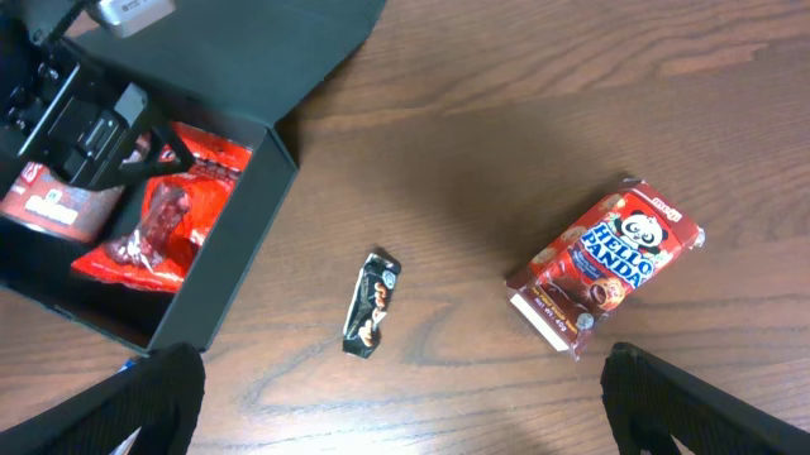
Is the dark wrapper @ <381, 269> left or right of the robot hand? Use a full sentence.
The dark wrapper @ <381, 269> is positioned to the gripper's left.
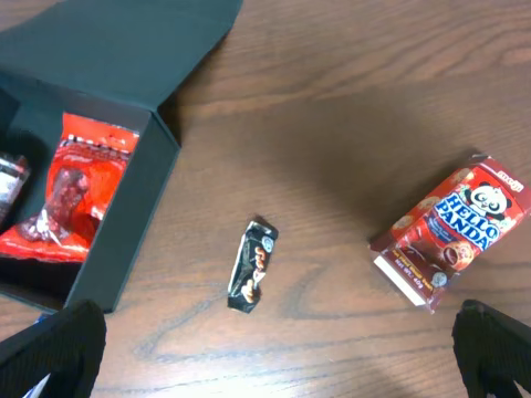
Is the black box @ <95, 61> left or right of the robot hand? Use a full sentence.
The black box @ <95, 61> is positioned to the gripper's left.
